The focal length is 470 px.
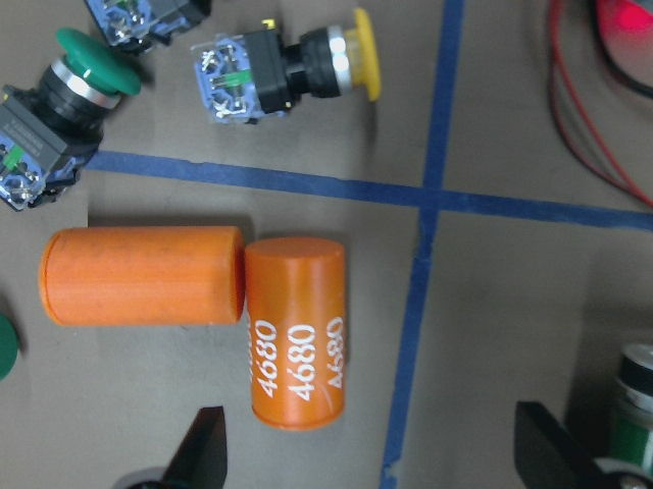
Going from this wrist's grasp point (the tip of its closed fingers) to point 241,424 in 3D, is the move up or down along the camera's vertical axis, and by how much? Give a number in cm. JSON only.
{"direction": "down", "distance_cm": 4.4}

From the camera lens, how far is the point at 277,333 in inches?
8.53

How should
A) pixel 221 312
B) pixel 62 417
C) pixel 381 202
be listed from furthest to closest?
1. pixel 62 417
2. pixel 381 202
3. pixel 221 312

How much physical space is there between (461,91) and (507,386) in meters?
0.161

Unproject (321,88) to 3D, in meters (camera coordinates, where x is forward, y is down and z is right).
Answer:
(0.208, -0.070, -0.003)

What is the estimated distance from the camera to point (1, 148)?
0.203 m

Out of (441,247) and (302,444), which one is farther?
(302,444)

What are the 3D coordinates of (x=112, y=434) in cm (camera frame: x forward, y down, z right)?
(26.6, 10.6, -12.2)

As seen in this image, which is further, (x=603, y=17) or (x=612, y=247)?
(x=612, y=247)

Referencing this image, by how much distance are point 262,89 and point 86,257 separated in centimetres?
10.5

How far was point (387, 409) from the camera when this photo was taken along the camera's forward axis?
26.7 cm

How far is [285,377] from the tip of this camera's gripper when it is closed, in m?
0.068

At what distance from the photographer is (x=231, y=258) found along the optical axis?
212 mm

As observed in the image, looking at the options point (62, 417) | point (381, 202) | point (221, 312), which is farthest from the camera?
point (62, 417)

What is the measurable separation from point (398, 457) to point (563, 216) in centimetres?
16.3

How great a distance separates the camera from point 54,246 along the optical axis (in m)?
0.206

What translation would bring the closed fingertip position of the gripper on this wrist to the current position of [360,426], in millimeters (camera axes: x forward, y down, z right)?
(109, 45, 5)

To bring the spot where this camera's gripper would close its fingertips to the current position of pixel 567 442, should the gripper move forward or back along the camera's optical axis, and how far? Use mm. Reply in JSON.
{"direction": "back", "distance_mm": 42}

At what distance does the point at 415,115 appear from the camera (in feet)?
0.772

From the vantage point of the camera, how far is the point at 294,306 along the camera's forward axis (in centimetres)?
21.3

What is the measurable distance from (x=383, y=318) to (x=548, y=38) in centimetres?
16.2

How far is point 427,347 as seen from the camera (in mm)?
259

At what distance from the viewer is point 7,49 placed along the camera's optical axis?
225mm

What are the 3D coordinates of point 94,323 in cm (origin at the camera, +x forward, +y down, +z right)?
(21.4, 3.5, -10.6)

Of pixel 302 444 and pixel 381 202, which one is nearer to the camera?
pixel 381 202

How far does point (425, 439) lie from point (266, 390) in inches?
4.16

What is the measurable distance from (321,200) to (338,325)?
0.065 metres
